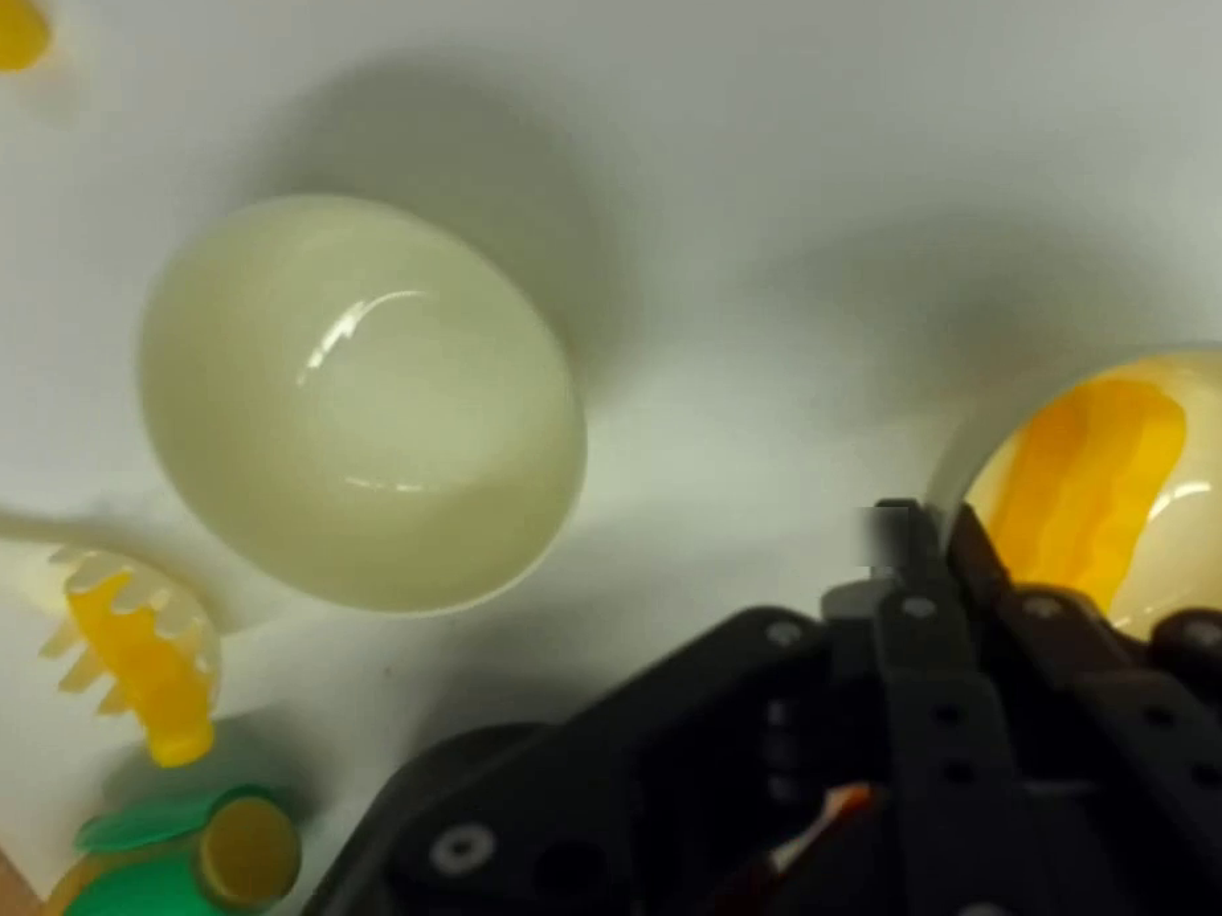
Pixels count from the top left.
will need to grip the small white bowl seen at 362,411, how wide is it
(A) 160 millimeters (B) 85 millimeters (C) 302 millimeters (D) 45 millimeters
(B) 85 millimeters
